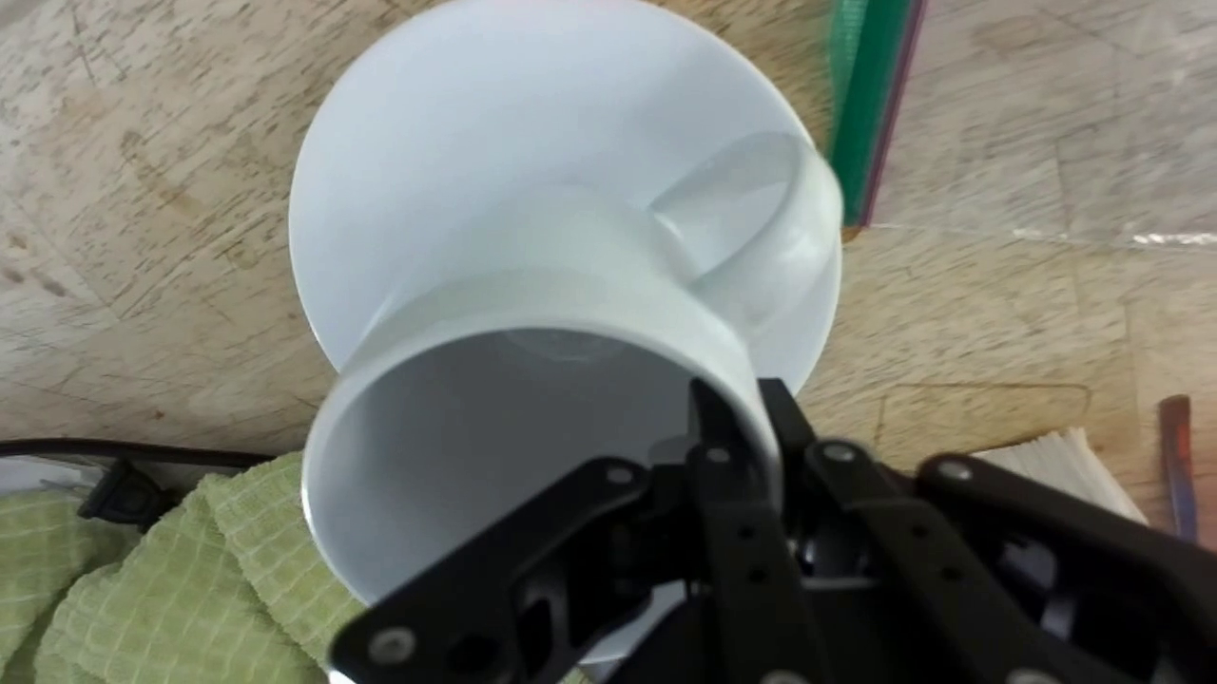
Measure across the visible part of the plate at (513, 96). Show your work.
Physical size ≈ 13.7 cm
Edges: (289, 237), (706, 31)
Size in the image = √((706 − 289)² + (237 − 31)²) = 465 px
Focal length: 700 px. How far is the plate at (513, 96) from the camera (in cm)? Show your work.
Distance from the camera = focal length × physical size ÷ size in the image = 700 × 13.7 ÷ 465 = 20.6 cm
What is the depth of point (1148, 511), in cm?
27.0
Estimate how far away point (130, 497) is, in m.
0.28
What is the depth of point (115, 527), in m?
0.29
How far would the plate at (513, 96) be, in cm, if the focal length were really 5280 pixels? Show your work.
Distance from the camera = focal length × physical size ÷ size in the image = 5280 × 13.7 ÷ 465 = 155.6 cm
